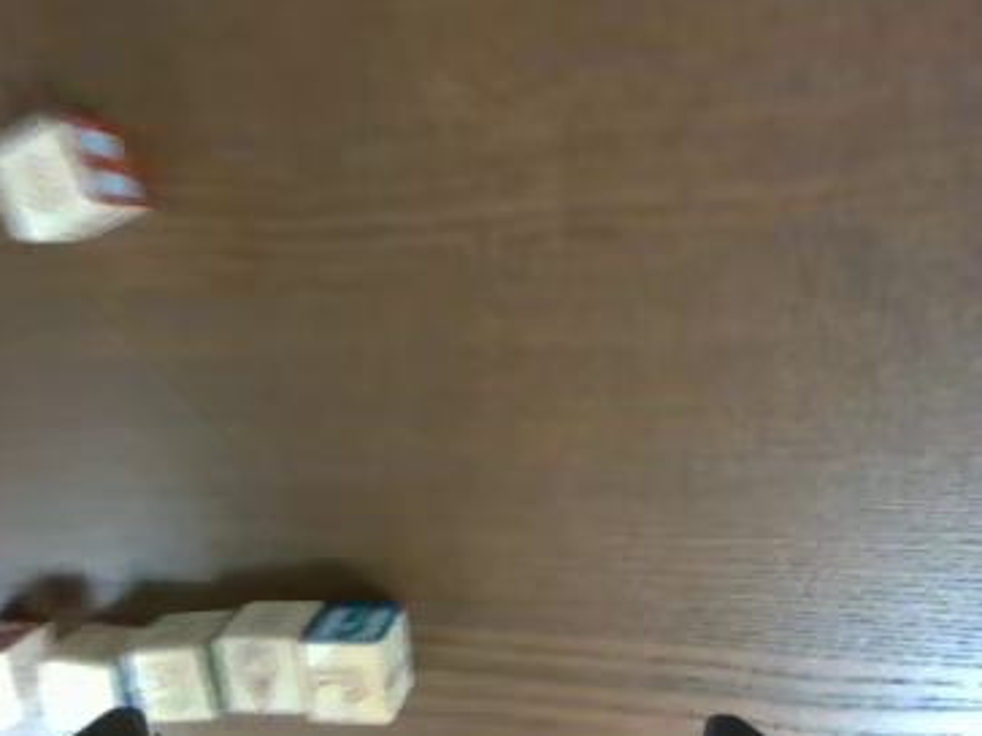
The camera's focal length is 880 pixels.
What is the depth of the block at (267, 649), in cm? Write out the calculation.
Physical span ~ 3.9 cm
Edges: (267, 602), (267, 713)
Apparent span = 713 - 602 = 111 px
Depth = focal length * physical span / apparent span = 880 * 3.9 / 111 = 30.9 cm
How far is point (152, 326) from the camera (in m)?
0.315
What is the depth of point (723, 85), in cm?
25.3
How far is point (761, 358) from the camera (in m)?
0.269
